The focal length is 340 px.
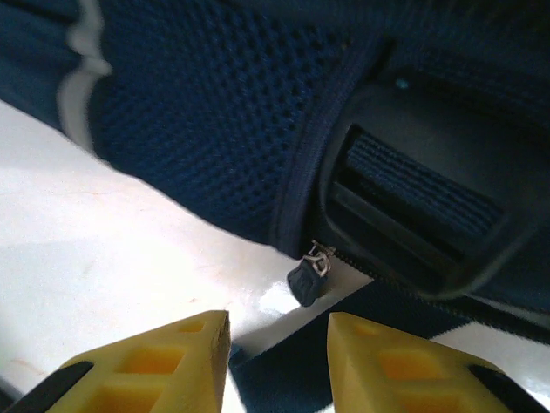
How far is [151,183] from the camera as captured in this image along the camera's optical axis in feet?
0.351

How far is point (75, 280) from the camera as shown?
184mm

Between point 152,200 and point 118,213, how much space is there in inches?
0.94

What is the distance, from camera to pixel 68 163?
18.2cm

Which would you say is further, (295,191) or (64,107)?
(64,107)

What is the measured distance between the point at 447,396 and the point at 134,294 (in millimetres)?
146

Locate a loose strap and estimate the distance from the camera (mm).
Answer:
(381, 306), 113 mm

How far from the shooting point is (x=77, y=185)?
180 millimetres

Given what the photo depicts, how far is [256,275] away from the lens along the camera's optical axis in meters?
0.137

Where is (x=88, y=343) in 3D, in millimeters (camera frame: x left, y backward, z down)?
(100, -182, 74)

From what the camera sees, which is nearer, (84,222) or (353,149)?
(353,149)

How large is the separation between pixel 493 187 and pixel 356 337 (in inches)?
1.71

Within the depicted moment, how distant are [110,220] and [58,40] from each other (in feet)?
0.300

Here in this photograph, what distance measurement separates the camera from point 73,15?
0.315 feet

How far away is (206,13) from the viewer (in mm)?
74

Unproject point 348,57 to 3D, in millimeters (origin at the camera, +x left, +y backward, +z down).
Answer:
(-13, -62, -27)

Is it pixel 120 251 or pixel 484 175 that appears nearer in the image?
pixel 484 175

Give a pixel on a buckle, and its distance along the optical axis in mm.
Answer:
(416, 214), 59 mm

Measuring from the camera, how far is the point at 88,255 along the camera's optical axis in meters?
0.179
